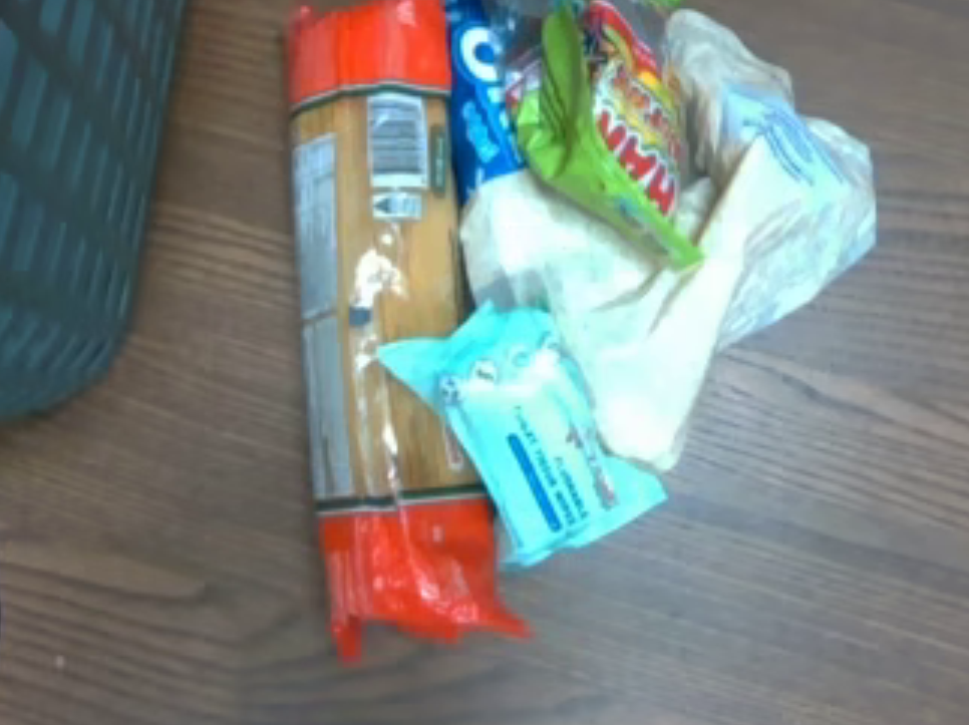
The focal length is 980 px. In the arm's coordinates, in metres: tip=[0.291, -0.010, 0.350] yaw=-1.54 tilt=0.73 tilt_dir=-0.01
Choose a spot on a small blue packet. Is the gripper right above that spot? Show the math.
Small blue packet: pixel (498, 374)
Going straight down, the gripper lands at: (458, 523)
Error right in the picture ≈ 0.014 m
Error up in the picture ≈ 0.058 m
Picture right, in the arm's axes = (cos(yaw), sin(yaw)) = (cos(-1.54), sin(-1.54)) = (0.031, -1.000)
Picture up, in the arm's axes = (-sin(yaw), cos(yaw)) = (1.000, 0.031)
Move = error right × picture right + error up × picture up = 0.014 × (0.031, -1.000) + 0.058 × (1.000, 0.031) = (0.058, -0.012) m
Goal = tip + move = (0.291, -0.010) + (0.058, -0.012) = (0.349, -0.022) m
Distance to move = √(0.058² + (-0.012)²) = 0.059 m
Lined up (within 0.02 m)? 0.059 ≥ 0.02, so no
